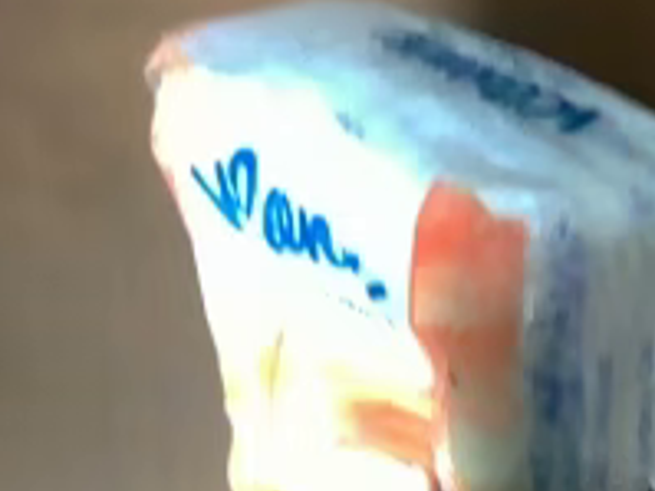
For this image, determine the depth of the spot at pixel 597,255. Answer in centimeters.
7.2 cm.
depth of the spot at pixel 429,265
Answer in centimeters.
7.7 cm.
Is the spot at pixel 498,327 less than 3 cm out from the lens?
No.
